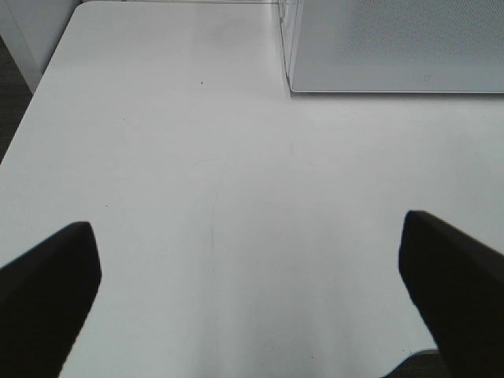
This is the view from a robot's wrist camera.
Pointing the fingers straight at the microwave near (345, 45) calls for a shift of five inches right and two inches up.
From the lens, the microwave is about nineteen inches away.
